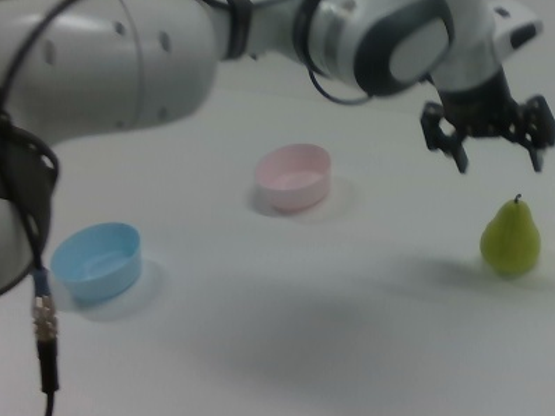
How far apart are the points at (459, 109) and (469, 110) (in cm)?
1.1
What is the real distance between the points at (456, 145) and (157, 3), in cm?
45.3
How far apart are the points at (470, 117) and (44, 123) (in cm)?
46.3
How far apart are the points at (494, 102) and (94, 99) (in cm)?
44.4
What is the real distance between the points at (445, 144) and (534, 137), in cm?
10.6
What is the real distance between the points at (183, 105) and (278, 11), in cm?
20.9
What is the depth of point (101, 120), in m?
0.610
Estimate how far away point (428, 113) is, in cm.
96.4
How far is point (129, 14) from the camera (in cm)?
61.0
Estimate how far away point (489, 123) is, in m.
0.932
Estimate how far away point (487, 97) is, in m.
0.887
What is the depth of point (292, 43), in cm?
83.0
